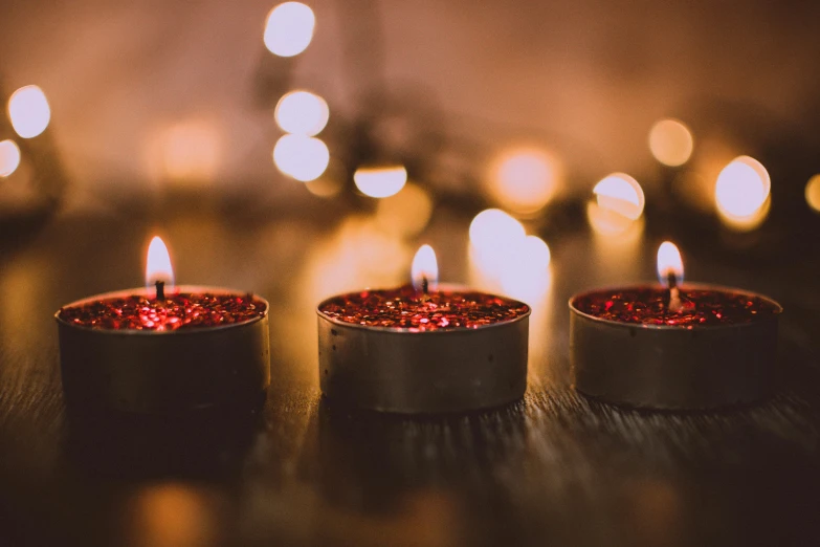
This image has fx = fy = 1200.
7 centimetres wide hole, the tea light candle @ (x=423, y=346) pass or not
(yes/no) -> Yes.
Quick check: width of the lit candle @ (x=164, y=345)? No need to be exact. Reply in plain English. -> 4 centimetres, roughly.
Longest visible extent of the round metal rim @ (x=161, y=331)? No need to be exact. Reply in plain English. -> Around 4 centimetres long.
